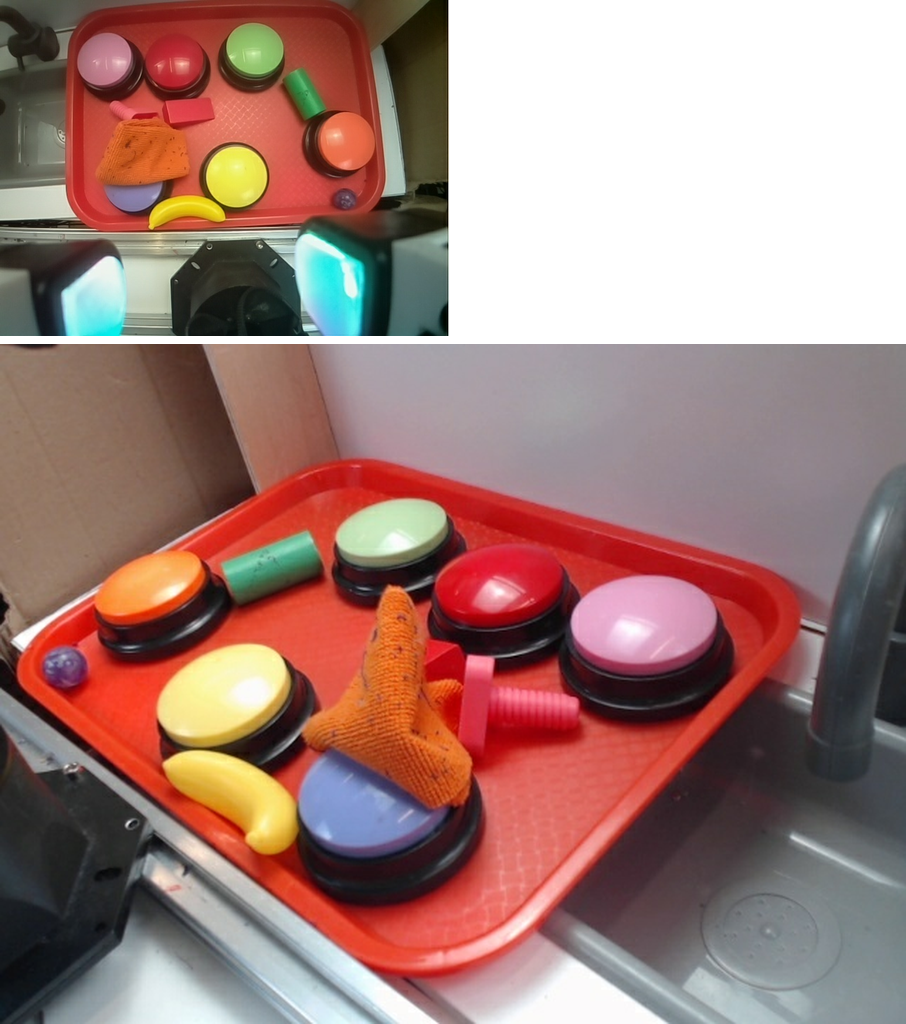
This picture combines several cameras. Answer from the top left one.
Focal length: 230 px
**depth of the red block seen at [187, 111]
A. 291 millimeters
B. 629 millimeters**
A

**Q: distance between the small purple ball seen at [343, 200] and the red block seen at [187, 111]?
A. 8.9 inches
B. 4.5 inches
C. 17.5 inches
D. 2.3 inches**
A

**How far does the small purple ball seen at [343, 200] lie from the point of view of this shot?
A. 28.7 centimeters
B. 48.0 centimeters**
A

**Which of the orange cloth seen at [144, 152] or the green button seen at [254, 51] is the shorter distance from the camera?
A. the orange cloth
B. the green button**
A

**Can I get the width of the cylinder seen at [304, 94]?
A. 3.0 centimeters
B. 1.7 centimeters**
A

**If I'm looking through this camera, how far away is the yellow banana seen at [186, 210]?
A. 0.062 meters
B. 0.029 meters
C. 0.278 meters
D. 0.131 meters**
C

